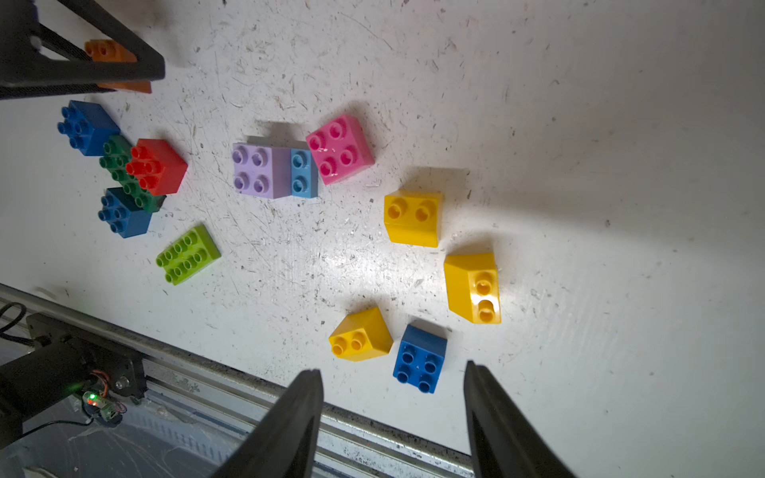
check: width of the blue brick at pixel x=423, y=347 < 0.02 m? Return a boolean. false
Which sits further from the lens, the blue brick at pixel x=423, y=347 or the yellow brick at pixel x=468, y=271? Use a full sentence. Between the yellow brick at pixel x=468, y=271 and the blue brick at pixel x=423, y=347, the more distant from the lens is the blue brick.
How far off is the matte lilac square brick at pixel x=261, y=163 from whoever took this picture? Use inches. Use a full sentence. Relative to the camera, the matte lilac square brick at pixel x=261, y=163 sits at a depth of 6.7 in.
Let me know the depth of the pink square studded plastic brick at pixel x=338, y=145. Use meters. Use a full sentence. The range from the camera to the pink square studded plastic brick at pixel x=338, y=145 is 0.166 m.
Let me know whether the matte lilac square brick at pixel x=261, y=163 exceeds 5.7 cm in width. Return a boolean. false
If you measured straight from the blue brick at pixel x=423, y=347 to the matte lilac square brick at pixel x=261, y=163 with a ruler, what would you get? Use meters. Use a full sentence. The real-world distance between the blue brick at pixel x=423, y=347 and the matte lilac square brick at pixel x=261, y=163 is approximately 0.157 m.
